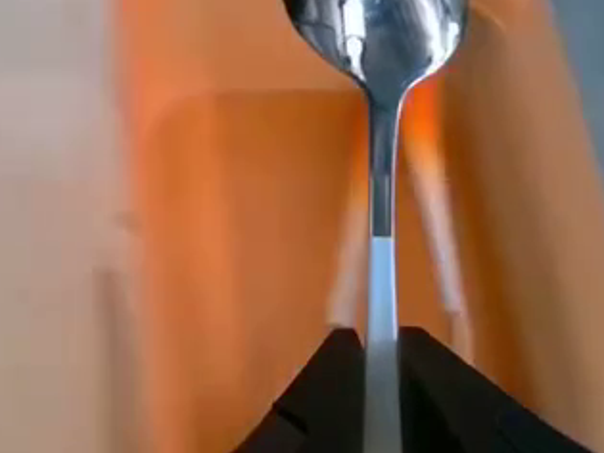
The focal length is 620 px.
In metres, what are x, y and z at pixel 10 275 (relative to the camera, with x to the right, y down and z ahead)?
(-0.092, 0.016, 0.197)

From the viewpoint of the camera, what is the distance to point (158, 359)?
0.652ft

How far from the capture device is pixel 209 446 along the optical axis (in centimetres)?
19.3

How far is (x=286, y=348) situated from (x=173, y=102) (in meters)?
0.097

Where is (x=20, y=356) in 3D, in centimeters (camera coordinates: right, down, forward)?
(-8.6, 4.0, 19.0)

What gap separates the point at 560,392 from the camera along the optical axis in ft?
0.656

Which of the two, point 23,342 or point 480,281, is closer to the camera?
point 23,342

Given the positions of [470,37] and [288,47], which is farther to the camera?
[288,47]

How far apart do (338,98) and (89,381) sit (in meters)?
0.135

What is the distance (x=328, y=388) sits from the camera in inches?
3.11

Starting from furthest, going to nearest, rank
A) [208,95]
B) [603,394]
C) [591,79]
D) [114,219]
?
1. [591,79]
2. [208,95]
3. [114,219]
4. [603,394]

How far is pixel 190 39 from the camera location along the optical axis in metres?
0.237

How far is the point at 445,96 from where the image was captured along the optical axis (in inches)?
9.21

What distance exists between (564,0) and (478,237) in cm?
152.2

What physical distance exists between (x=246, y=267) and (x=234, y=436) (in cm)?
5.5

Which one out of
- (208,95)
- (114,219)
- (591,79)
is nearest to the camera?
(114,219)

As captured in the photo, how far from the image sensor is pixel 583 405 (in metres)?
0.189

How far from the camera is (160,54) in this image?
233 millimetres

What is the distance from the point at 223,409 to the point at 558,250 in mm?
119

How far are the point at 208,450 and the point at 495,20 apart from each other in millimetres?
167

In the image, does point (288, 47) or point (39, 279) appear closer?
point (39, 279)

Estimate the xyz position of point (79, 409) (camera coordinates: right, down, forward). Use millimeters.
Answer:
(-68, 56, 189)

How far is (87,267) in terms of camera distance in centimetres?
20.3
